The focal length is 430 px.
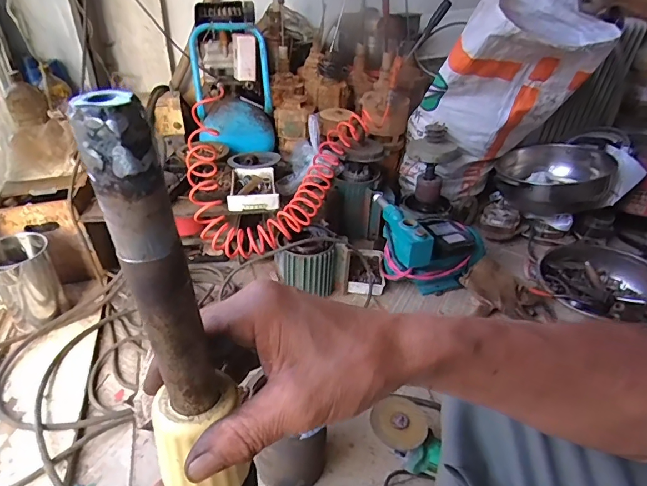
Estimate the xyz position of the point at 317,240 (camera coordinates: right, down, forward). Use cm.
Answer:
(-1.6, -0.7, 112.2)

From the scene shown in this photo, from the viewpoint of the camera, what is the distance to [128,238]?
157 millimetres

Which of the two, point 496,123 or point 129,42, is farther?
point 129,42

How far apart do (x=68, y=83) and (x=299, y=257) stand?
0.966 meters

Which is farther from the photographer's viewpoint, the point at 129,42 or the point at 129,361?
the point at 129,42

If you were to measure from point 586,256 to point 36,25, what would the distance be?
1.776 meters

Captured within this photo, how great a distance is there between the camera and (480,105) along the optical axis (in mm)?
1292

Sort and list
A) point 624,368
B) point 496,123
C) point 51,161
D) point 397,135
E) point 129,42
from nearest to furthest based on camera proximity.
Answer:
point 624,368, point 51,161, point 496,123, point 397,135, point 129,42

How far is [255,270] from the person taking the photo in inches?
49.57

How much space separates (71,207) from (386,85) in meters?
0.984

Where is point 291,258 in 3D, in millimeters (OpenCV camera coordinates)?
(-81, 41, 1093)

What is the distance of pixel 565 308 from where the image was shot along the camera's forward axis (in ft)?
3.332

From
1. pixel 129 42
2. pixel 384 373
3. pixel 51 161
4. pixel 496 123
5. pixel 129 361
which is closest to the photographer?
pixel 384 373

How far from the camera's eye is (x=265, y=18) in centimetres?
167.9

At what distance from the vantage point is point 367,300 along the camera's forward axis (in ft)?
3.864

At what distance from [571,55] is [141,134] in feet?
4.529

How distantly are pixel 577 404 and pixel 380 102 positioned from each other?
1266 millimetres

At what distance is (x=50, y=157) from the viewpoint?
1.109 meters

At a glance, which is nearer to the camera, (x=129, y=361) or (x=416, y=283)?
(x=129, y=361)

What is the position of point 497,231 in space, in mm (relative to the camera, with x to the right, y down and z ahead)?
(590, -40, 1446)

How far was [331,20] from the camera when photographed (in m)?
1.647

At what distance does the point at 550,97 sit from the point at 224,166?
0.999 meters

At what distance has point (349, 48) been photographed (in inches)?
67.12
